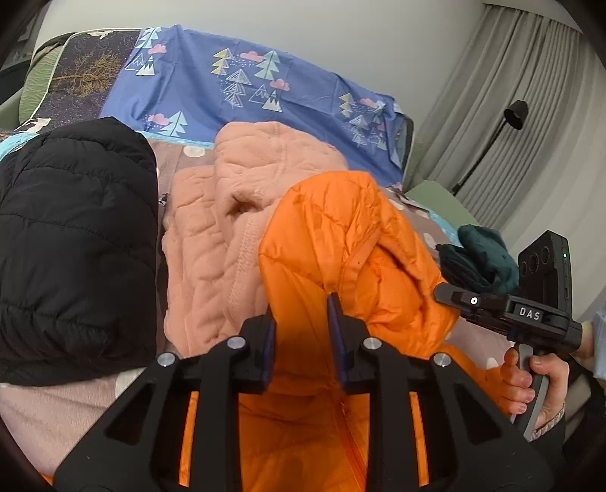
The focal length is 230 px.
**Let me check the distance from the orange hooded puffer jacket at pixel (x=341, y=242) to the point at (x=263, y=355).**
7.5 cm

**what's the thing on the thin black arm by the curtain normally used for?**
lighting the room

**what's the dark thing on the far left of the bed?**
a folded black puffer jacket

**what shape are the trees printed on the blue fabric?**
mostly triangular

